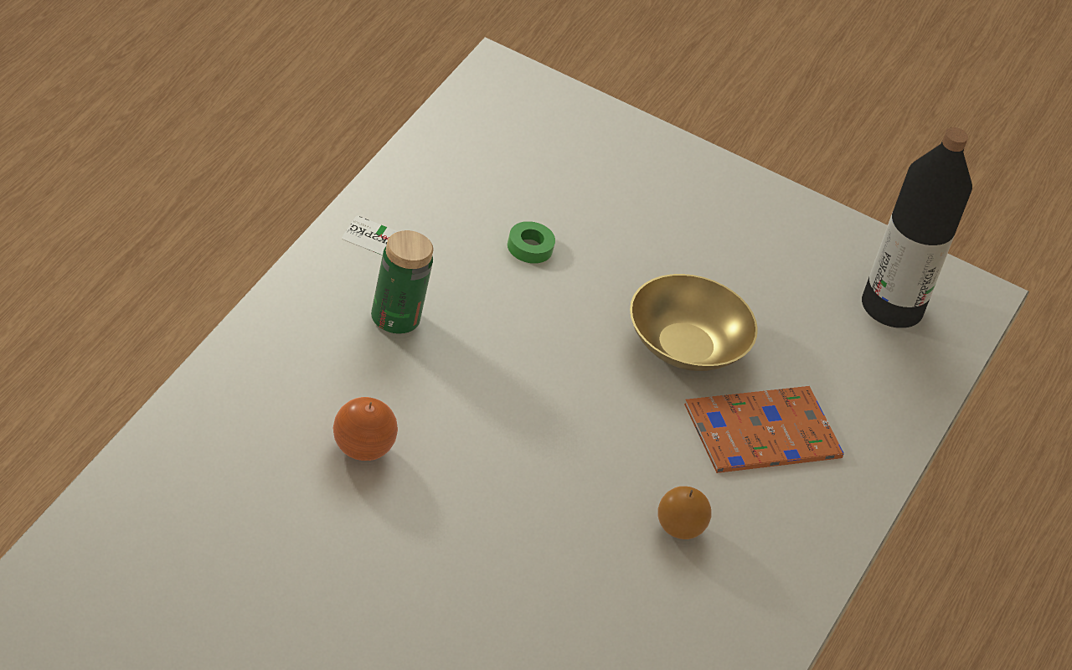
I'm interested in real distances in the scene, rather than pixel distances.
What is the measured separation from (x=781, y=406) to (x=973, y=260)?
177.6 centimetres

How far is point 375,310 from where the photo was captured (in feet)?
12.022

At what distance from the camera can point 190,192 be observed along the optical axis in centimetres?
512.0

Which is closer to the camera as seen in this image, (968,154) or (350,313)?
(350,313)

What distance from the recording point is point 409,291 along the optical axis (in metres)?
3.619

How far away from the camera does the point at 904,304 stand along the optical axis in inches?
150.90

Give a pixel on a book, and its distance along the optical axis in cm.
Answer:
(763,429), 366.3 cm

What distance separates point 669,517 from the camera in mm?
3476

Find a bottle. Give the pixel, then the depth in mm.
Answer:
(919, 234), 3747 mm

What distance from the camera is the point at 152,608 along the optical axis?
3281 millimetres

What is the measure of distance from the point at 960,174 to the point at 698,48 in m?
2.045

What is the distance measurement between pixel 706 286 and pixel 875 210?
170.7 centimetres

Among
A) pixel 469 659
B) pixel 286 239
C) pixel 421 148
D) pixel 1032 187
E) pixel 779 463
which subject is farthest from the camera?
pixel 1032 187

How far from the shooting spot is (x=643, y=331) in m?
3.742

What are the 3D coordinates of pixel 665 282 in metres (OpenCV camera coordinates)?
(0.172, -0.070, 3.782)

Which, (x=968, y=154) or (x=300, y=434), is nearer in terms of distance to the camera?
(x=300, y=434)

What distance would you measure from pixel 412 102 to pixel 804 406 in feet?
6.177

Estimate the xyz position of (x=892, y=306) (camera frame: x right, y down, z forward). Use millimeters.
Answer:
(482, -39, 3839)

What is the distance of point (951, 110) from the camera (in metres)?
5.706
